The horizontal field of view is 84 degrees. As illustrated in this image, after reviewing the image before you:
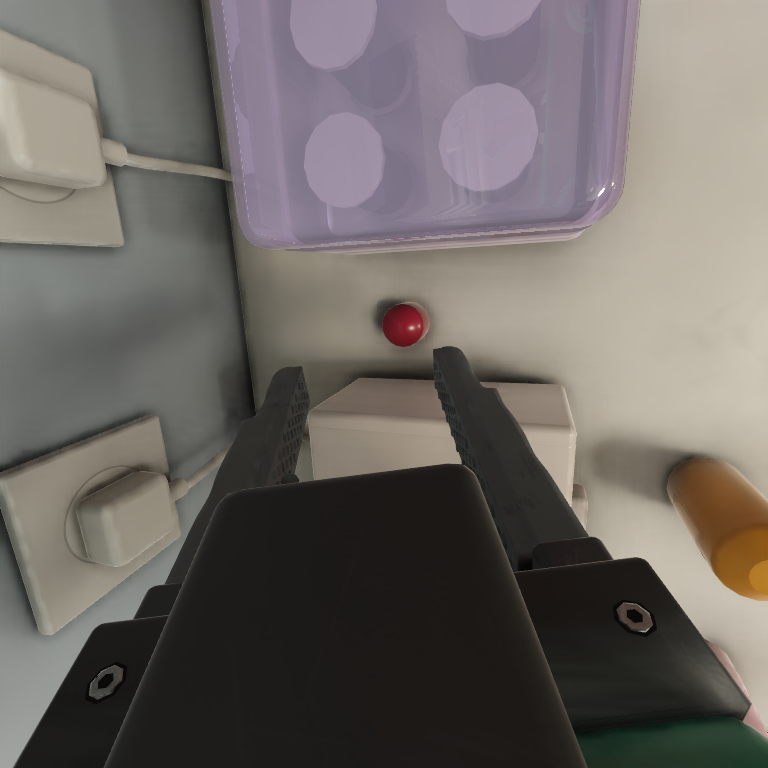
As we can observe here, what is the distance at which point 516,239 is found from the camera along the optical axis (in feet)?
0.668

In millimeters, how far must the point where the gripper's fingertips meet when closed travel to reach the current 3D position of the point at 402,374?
136

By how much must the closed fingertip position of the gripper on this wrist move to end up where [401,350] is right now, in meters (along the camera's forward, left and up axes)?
(0.130, -0.018, 0.020)

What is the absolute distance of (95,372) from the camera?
22.5cm

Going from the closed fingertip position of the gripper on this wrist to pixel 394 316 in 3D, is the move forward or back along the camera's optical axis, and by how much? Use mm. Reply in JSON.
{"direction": "forward", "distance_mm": 97}

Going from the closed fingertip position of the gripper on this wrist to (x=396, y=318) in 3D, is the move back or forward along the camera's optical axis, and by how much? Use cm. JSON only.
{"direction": "forward", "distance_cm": 9.6}

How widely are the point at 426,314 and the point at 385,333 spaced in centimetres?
3.1

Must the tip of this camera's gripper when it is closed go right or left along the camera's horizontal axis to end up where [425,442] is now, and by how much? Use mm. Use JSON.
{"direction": "right", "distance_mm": 27}

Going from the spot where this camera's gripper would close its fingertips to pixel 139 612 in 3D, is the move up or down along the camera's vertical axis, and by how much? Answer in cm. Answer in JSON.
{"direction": "down", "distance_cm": 4.2}

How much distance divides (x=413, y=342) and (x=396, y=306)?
0.99 inches

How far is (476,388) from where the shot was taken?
130 millimetres

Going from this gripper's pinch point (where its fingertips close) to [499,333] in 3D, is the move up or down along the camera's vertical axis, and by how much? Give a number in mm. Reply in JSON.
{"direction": "up", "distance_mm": 30}

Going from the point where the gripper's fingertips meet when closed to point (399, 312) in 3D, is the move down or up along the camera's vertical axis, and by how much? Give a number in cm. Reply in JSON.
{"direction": "up", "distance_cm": 4.2}

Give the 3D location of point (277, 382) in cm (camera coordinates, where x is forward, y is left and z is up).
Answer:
(15.2, 3.8, 0.1)

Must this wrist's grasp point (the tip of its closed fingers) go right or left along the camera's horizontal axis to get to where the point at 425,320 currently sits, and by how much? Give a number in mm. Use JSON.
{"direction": "right", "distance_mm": 32}

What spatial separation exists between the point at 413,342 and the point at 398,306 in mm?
25

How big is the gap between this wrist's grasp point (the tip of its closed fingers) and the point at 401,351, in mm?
133

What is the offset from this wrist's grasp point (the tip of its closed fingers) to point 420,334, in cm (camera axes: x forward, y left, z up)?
(10.0, -2.9, 2.8)

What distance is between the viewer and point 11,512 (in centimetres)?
18.3

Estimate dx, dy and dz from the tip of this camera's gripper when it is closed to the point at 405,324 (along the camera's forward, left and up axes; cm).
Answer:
(9.4, -1.9, 3.4)
